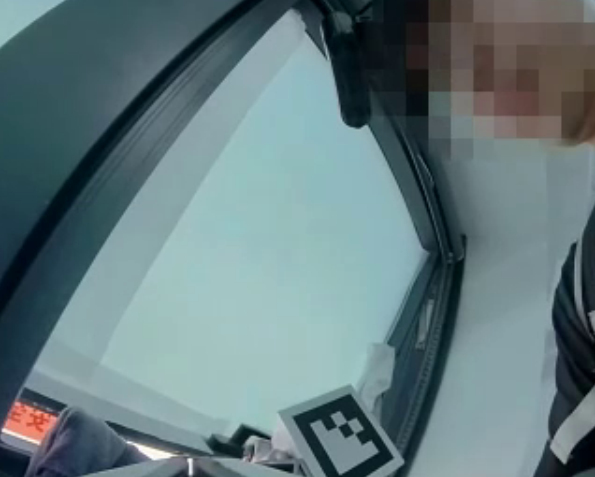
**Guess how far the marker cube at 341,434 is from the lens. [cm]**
Roughly 15.5cm from the viewpoint.

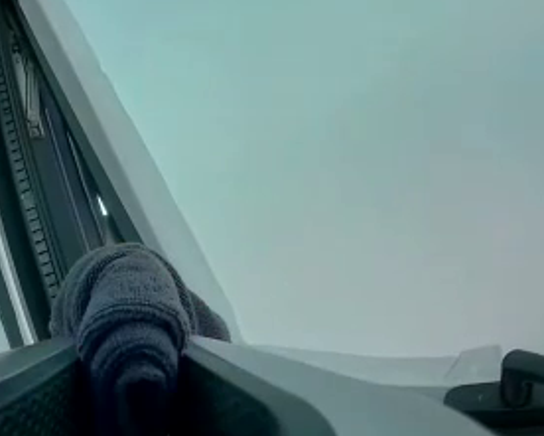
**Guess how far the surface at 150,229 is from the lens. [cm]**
Roughly 40.8cm from the viewpoint.

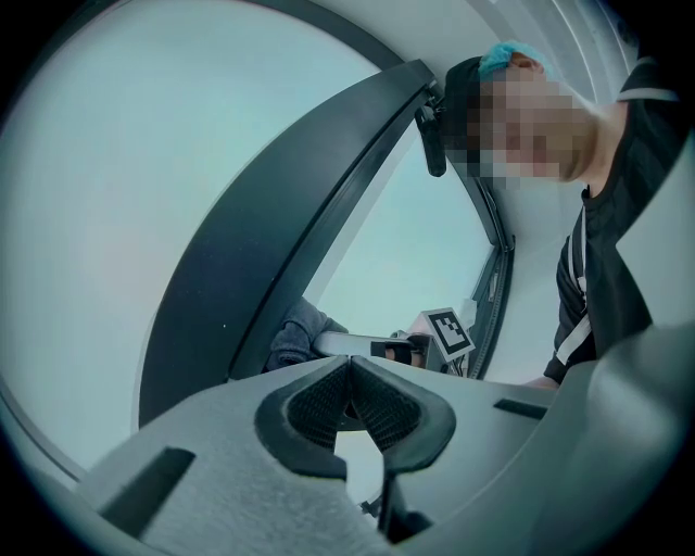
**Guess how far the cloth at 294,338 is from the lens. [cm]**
Roughly 16.2cm from the viewpoint.

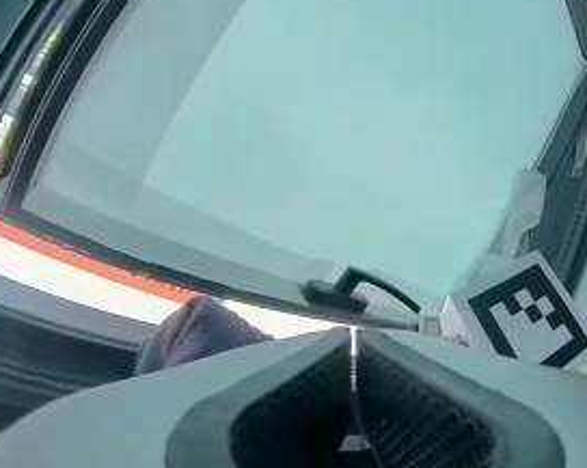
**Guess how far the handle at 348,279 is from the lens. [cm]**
Roughly 49.0cm from the viewpoint.

